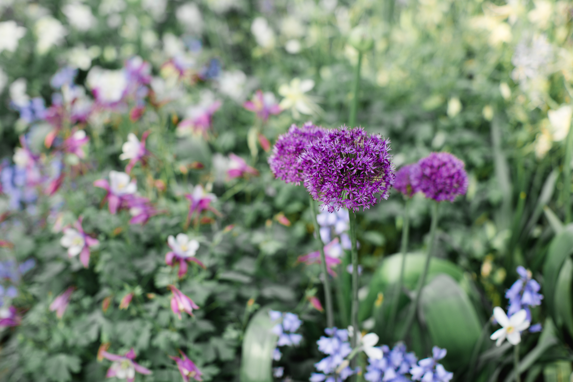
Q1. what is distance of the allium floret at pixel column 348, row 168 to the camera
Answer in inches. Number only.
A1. 17

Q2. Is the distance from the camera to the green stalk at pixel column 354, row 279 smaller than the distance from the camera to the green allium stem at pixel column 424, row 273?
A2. yes

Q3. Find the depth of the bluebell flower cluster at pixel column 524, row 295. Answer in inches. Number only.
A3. 23

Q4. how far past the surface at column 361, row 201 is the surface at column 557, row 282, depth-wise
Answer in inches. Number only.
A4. 10

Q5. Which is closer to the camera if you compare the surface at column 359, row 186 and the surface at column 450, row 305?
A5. surface at column 359, row 186

